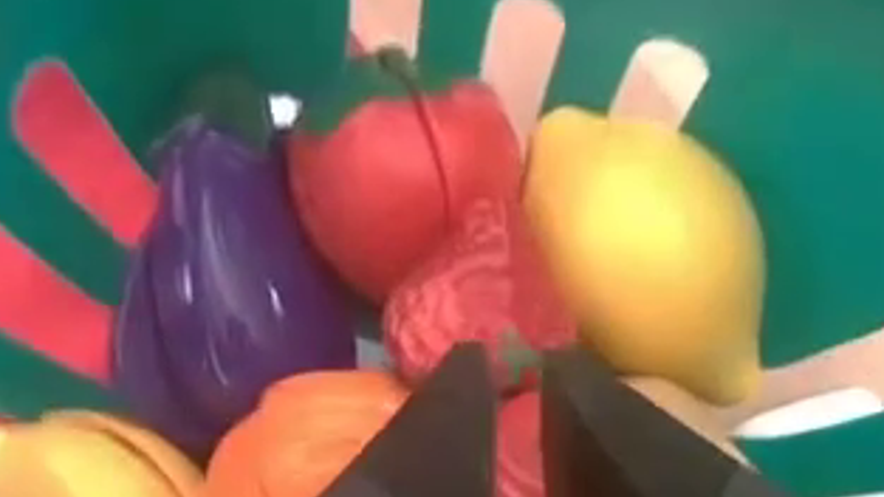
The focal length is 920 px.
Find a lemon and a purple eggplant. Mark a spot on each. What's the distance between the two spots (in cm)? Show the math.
Lemon: pixel (648, 261), depth ≈ 15.1 cm
Purple eggplant: pixel (221, 289), depth ≈ 14.5 cm
Gap across the image ≈ 6.9 cm
Depth gap = 15.1 − 14.5 = 0.6 cm
Straight-line distance = √(gap across the image² + depth gap²) = √(6.9² + 0.6²) = 6.9 cm
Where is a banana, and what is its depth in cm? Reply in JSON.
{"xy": [80, 489], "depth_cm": 12.9}
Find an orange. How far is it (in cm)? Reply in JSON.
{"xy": [300, 456], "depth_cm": 12.1}
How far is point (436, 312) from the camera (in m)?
0.135
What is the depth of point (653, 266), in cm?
15.1
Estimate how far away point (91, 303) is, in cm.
15.8
